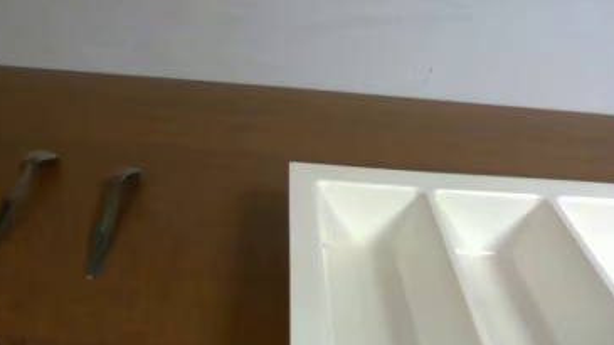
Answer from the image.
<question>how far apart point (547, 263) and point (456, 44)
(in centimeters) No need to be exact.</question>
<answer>Roughly 32 cm.</answer>
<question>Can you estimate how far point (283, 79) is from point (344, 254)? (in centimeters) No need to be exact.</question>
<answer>Roughly 30 cm.</answer>
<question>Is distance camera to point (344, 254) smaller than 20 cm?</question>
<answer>No.</answer>
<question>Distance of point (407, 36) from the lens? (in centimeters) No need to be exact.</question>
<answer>Roughly 59 cm.</answer>
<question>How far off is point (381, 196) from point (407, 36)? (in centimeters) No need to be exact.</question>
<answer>Roughly 29 cm.</answer>
